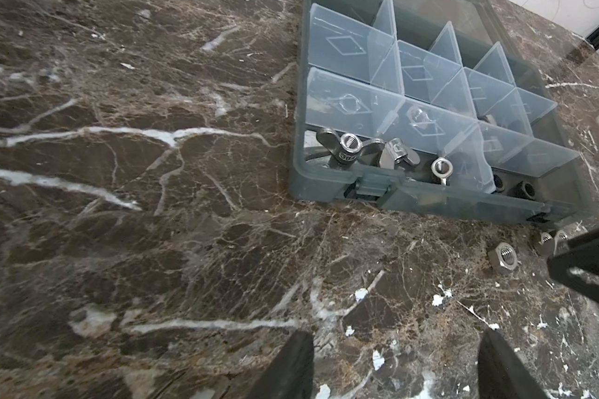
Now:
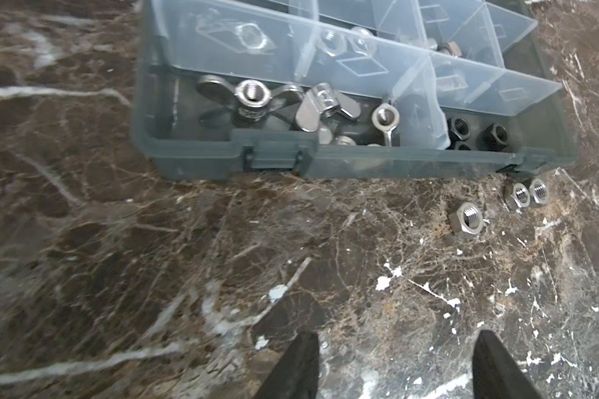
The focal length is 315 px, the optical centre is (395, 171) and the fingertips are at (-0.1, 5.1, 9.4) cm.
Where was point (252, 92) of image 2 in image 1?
[350, 142]
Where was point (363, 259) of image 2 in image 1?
[422, 278]
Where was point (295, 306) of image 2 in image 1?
[373, 307]
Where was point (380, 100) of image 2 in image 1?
[436, 155]
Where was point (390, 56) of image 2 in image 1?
[447, 122]
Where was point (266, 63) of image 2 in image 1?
[358, 122]
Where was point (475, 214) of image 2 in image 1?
[510, 252]
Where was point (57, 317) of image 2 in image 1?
[221, 286]
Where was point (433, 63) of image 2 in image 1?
[480, 129]
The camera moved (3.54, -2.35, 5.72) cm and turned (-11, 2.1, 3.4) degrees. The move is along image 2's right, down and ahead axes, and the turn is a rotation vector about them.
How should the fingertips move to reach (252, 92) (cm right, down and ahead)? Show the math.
Same point in image 1: (350, 142)
Lens distortion: small
Without the rotation = (350, 142) rotated by (11, -2.1, -3.4) degrees = (333, 82)
Disparity in x = 333 - 252 = 81 px
Pixels from centre = 333 - 395 = -62 px
Depth = (focal length · move right - pixels from centre · move ahead) / disparity = (315 · 3.54 - (-62) · 5.72) / 81 = (1115.1 - (-354.64)) / 81 = 1469.74 / 81 = 18.1 cm
Right of the camera ≈ -8.2 cm
Down from the camera ≈ -4.3 cm
Offset = (right, down, depth) - fingertips = (-8.2, -4.3, 18.1) - (-0.1, 5.1, 9.4) = (-8.1, -9.4, 8.7) cm
Is that point where the fingertips would close? no
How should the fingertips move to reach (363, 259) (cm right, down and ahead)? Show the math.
Same point in image 1: (422, 278)
Lens distortion: small
Without the rotation = (422, 278) rotated by (11, -2.1, -3.4) degrees = (414, 212)
Disparity in x = 414 - 363 = 51 px
Pixels from centre = 414 - 395 = 19 px
Depth = (focal length · move right - pixels from centre · move ahead) / disparity = (315 · 3.54 - 19 · 5.72) / 51 = (1115.1 - 108.68) / 51 = 1006.42 / 51 = 19.7 cm
Right of the camera ≈ -2.0 cm
Down from the camera ≈ 5.2 cm
Offset = (right, down, depth) - fingertips = (-2.0, 5.2, 19.7) - (-0.1, 5.1, 9.4) = (-1.9, 0.1, 10.3) cm
Is that point where the fingertips would close? no
